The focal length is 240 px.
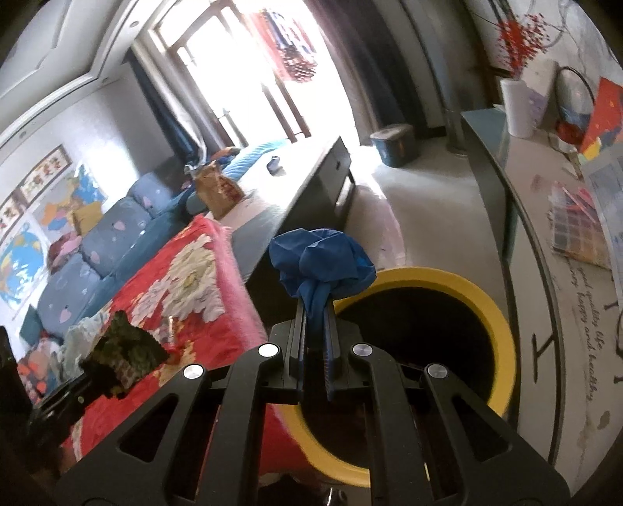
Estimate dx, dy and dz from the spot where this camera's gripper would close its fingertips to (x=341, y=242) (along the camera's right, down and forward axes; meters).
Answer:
(0.015, -0.039, -0.003)

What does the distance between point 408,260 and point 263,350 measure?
3.234 ft

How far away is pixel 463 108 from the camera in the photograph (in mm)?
1131

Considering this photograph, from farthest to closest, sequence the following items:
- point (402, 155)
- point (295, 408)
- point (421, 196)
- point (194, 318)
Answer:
point (402, 155), point (421, 196), point (194, 318), point (295, 408)

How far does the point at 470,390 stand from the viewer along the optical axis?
0.173 feet

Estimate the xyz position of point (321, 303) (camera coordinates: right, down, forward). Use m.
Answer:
(0.004, 0.026, 0.108)

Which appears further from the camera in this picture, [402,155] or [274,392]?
[402,155]

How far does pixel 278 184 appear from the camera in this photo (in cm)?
109.3

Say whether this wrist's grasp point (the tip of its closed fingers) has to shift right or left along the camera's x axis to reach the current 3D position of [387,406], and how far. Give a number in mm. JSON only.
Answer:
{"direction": "right", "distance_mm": 19}

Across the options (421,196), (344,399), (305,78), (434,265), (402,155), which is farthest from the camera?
(305,78)

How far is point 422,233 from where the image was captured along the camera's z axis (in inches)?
40.80

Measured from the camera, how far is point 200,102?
225.1cm

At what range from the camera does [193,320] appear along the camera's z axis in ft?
1.10

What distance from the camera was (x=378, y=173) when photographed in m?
1.63

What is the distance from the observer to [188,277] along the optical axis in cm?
43.0

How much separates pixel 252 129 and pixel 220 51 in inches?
41.36

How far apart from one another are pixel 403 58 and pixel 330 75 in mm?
1189

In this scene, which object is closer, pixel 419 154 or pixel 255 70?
pixel 419 154

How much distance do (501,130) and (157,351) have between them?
101.6cm

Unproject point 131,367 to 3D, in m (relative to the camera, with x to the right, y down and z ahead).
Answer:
(-0.131, 0.088, 0.122)

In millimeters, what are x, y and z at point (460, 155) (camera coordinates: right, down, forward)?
(1023, -631, 1331)

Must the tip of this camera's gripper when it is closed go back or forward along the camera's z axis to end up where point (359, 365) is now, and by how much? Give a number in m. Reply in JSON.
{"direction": "back", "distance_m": 0.056}

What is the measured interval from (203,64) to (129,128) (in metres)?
1.46

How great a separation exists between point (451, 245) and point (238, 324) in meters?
0.93

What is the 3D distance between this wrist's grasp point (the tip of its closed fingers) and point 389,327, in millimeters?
260

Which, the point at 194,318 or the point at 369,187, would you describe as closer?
the point at 194,318

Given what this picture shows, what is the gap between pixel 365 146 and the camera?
194.3 cm
